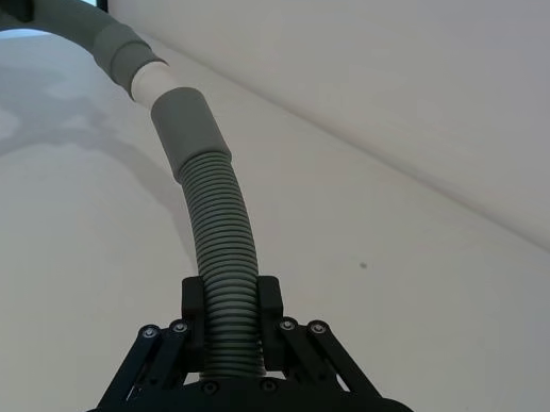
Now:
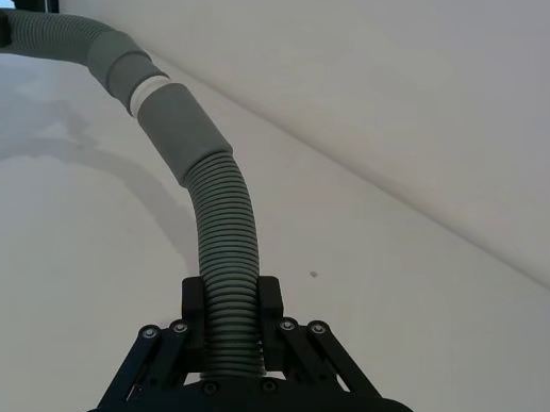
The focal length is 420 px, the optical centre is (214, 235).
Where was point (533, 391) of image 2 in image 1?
out of view
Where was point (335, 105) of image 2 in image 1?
[380, 104]
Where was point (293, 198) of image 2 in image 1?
[339, 194]
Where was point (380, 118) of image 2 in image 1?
[427, 115]
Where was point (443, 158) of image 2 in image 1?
[494, 151]
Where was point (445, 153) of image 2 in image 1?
[496, 147]
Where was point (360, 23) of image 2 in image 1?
[406, 21]
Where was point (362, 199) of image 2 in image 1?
[409, 195]
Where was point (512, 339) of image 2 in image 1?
out of view
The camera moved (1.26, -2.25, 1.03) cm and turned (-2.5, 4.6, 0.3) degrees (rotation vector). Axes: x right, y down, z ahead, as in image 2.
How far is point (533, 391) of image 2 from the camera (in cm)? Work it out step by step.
In image 1: out of view, so can't triangulate
Depth by eye ≈ 28.7 cm
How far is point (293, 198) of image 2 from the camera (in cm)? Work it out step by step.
In image 1: (339, 194)
Lens distortion: small
Without the rotation = (339, 194) rotated by (2.5, -4.6, -0.3) degrees = (303, 176)
Parallax in y = 176 - 198 = -22 px
Pixels from centre = 176 - 235 = -59 px
Depth = (focal length × move down - pixels from centre × move ahead) / parallax = (420 × (-2.25) - (-59) × 1.03) / (-22) = (-945 - (-60.77)) / (-22) = -884.23 / (-22) = 40.2 cm
